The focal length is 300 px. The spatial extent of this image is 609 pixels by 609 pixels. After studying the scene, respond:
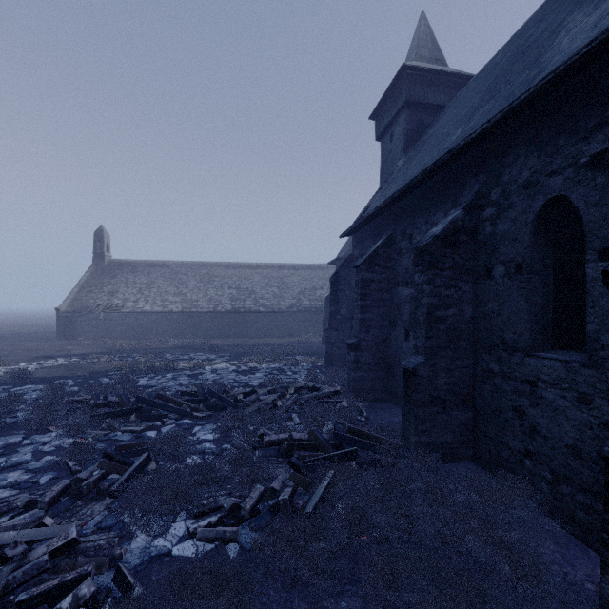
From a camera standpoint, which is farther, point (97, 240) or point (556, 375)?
point (97, 240)

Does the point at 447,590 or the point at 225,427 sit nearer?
the point at 447,590

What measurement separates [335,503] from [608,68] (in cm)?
776

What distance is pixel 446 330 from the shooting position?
6883 mm

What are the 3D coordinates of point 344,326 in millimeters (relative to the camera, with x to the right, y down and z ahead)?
(2102, 1162, 15828)

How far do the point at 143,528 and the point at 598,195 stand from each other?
8350 mm

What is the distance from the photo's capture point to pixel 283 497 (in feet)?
16.2

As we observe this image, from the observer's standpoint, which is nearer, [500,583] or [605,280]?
[605,280]

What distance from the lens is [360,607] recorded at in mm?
3445

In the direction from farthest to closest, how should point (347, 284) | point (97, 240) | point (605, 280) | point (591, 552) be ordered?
1. point (97, 240)
2. point (347, 284)
3. point (591, 552)
4. point (605, 280)

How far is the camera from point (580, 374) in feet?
15.2

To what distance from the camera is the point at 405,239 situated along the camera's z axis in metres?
10.2

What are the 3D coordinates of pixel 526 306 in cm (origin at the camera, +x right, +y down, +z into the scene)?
(408, 4, 559)

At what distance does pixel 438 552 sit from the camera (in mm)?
3994

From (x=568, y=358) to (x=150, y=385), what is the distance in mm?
14060

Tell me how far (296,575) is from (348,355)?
7951 millimetres

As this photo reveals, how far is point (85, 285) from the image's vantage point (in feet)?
110

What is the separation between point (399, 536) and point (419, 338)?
391 cm

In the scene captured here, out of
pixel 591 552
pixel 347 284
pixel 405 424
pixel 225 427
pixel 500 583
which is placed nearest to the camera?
pixel 500 583

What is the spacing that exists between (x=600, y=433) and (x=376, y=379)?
7016mm

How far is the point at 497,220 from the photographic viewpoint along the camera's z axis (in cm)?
628

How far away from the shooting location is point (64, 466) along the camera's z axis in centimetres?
657

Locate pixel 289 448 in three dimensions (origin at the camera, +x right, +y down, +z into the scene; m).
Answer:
(-0.32, 3.12, 6.59)
